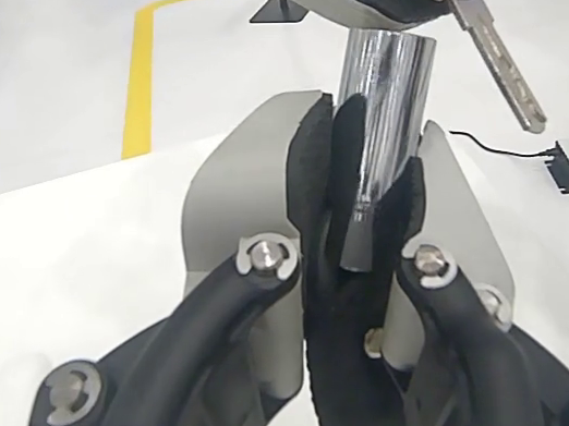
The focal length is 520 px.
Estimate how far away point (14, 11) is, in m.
3.33
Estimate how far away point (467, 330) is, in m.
0.08
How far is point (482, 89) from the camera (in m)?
1.77
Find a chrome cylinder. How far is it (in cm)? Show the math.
Pixel: (384, 65)
Opposite edges: (353, 270), (393, 32)
Span in the image = √((393 − 353)² + (270 − 32)²) = 241 px
Actual span ≈ 4.9 cm
Depth = focal length × actual span ÷ span in the image = 520 × 4.9 ÷ 241 = 10.6 cm
